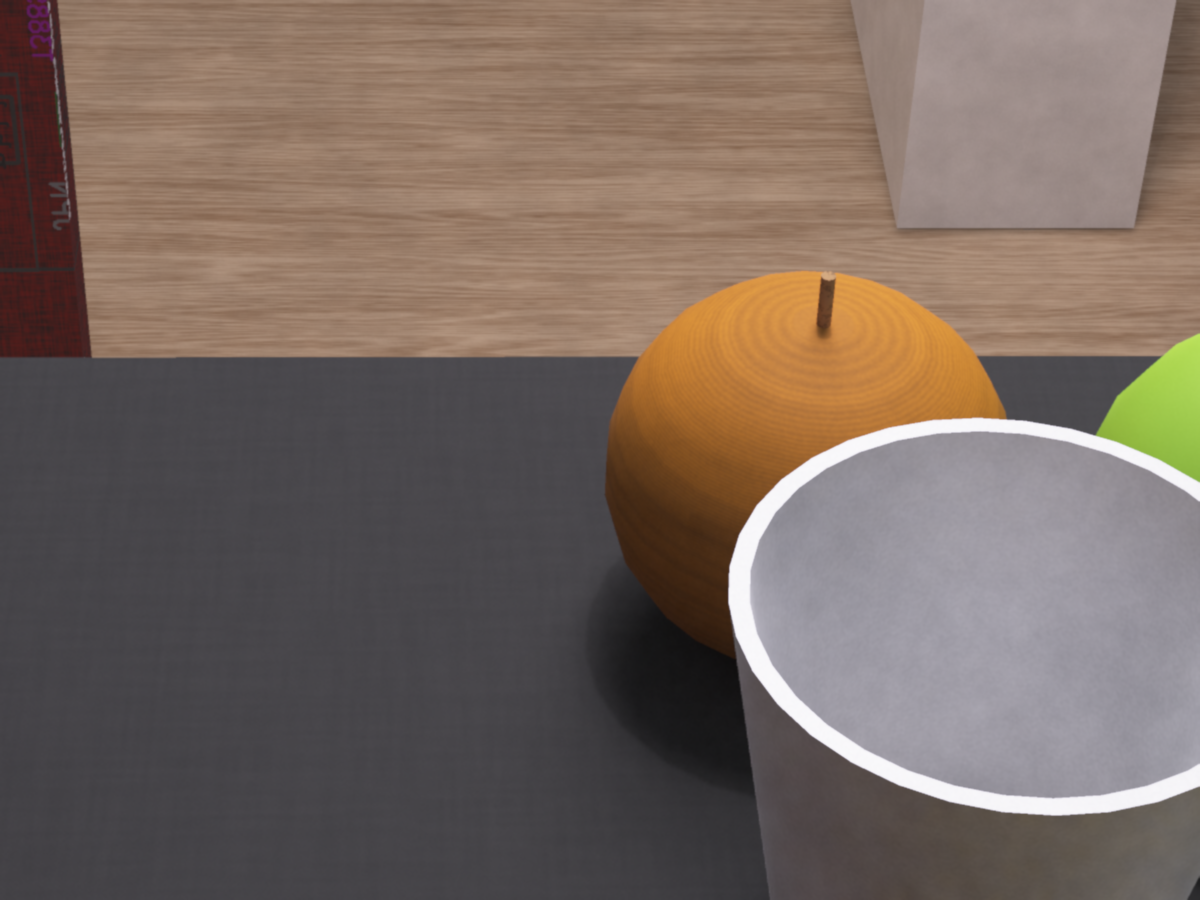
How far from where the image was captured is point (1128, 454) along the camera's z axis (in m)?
0.466

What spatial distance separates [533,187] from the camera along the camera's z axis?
200.7 cm

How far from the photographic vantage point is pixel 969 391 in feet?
1.668

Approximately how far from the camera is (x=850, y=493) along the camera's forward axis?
0.467 metres

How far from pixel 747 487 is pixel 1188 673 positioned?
0.078 meters

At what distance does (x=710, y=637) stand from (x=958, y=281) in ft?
4.759

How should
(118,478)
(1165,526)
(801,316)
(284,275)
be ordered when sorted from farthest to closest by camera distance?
(284,275) > (118,478) > (801,316) > (1165,526)

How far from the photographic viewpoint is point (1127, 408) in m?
0.505

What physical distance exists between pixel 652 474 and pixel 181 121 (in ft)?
5.218

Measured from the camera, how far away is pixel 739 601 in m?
0.438

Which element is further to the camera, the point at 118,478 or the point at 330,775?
the point at 118,478

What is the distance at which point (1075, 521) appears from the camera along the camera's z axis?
0.474 metres

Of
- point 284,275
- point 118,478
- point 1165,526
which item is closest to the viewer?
point 1165,526

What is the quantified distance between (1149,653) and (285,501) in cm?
17.4

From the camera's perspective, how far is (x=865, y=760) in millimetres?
414

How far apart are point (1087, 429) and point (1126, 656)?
0.119 metres

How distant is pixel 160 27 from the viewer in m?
2.140

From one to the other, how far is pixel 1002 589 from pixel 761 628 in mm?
51

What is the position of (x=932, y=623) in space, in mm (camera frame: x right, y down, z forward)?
(54, 28, 487)

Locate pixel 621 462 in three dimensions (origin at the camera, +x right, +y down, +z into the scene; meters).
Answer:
(0.004, 0.002, 0.514)

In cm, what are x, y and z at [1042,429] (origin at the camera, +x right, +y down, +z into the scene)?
(6.9, -0.3, 47.0)

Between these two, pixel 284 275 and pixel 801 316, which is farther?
pixel 284 275
